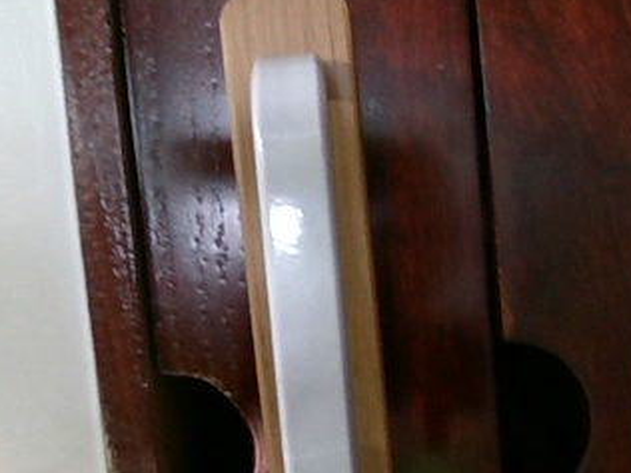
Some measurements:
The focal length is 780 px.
What's the length of the vector from the point at column 314, row 410 to the point at column 620, row 306, in centimeters? Number only.
Answer: 7.7
Find a white loop handle. Give the pixel, then the depth in centimeters. (Use "null" if it's out of view.)
Answer: column 308, row 398, 15.0 centimetres
